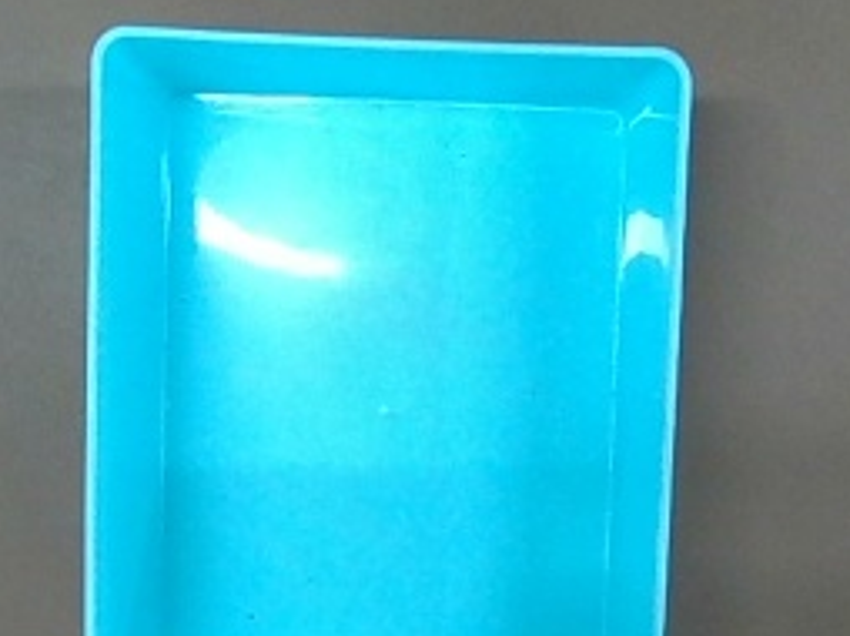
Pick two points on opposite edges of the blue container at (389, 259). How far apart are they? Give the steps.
Real span ≈ 24.8 cm
Edges: (89, 415), (671, 430)
Apparent span = sqrt((671 - 89)^2 + (430 - 415)^2) = 582 px
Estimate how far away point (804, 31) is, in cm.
62.6
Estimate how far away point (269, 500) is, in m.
0.636
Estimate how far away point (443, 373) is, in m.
0.635
